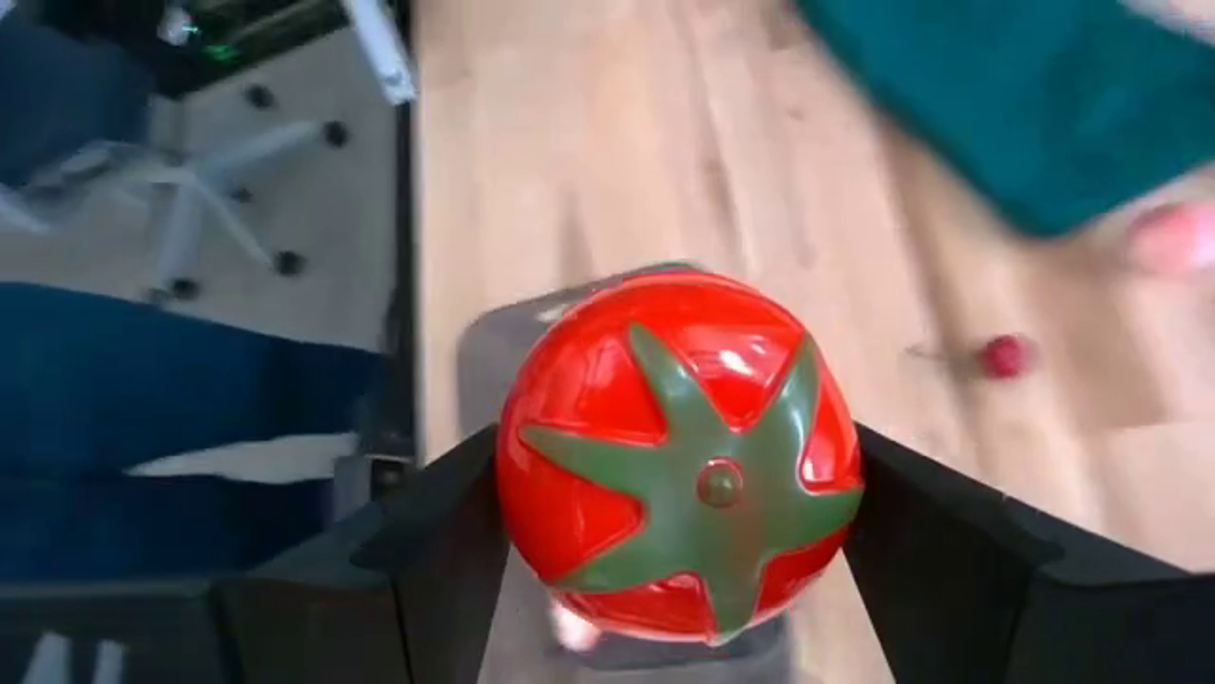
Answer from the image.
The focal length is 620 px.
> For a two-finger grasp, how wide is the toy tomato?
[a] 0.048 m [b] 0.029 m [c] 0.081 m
a
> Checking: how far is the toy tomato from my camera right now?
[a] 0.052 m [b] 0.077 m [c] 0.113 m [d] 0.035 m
b
